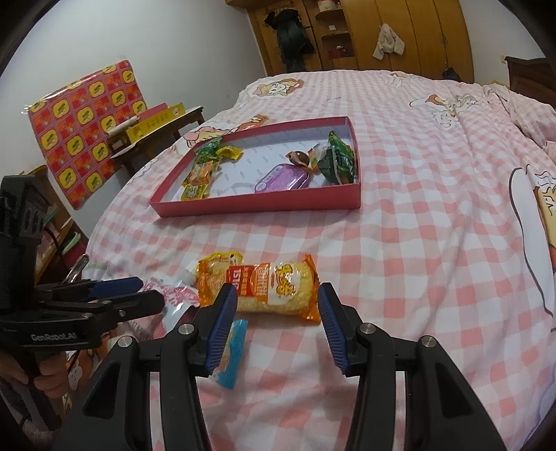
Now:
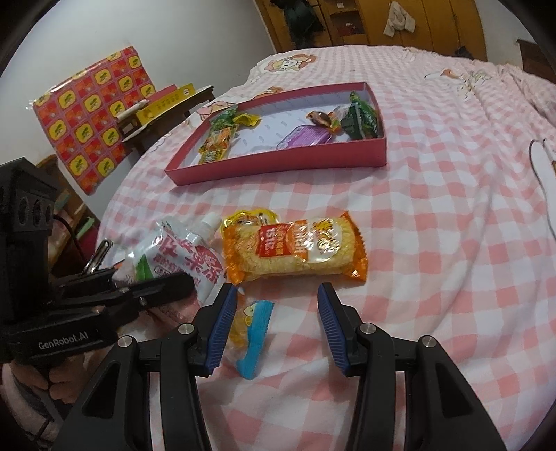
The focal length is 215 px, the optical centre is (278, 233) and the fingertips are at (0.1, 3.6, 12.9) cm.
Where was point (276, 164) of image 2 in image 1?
[253, 206]
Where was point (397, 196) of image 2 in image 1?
[367, 242]
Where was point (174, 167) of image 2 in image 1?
[158, 199]
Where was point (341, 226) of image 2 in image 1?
[300, 271]
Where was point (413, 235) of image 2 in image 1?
[380, 280]
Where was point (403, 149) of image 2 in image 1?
[378, 190]
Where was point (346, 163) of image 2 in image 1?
[320, 207]
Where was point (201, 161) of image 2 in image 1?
[183, 195]
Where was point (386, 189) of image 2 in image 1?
[357, 234]
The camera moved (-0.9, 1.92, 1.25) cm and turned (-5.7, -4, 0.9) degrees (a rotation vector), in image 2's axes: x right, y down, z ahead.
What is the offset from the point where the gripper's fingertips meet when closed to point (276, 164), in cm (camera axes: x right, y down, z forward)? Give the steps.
Same point in image 1: (253, 206)
Lens distortion: too large to triangulate
Depth by eye ≈ 21.1 cm
Right of the camera ≈ -0.2 cm
Down from the camera ≈ -7.0 cm
Offset = (right, down, depth) - fingertips = (-0.2, -7.0, 21.1) - (0.1, 3.6, 12.9) = (-0.3, -10.6, 8.2) cm
Would the fingertips close on that exact spot? no
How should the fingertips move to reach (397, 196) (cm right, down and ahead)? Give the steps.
Same point in image 1: (367, 242)
Lens distortion: too large to triangulate
Depth by eye ≈ 15.5 cm
Right of the camera ≈ 9.7 cm
Down from the camera ≈ -3.0 cm
Offset = (right, down, depth) - fingertips = (9.7, -3.0, 15.5) - (0.1, 3.6, 12.9) = (9.6, -6.6, 2.6) cm
Would the fingertips close on that exact spot? no
